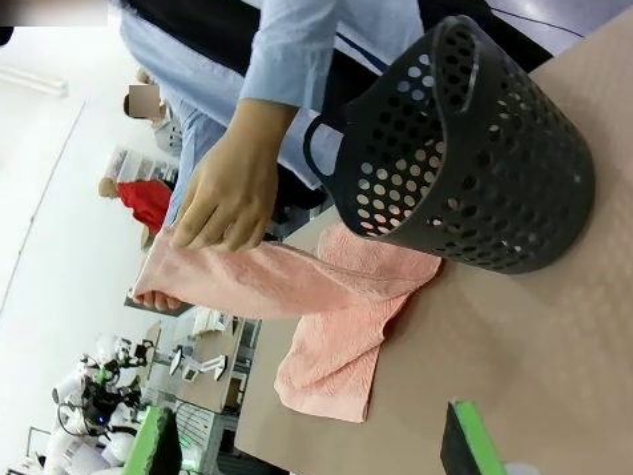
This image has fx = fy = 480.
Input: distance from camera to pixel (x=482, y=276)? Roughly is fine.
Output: Depth: 581 millimeters.
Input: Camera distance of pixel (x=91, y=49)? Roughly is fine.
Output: Approximately 4184 millimeters.
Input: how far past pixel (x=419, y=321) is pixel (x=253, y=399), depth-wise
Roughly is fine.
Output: By about 489 millimeters.
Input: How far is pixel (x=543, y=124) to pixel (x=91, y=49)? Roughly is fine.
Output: It's about 4840 millimeters.
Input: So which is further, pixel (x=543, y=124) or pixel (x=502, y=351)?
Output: Pixel (x=502, y=351) sits farther back.
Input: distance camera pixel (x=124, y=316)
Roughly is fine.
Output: Estimated at 4617 millimeters.
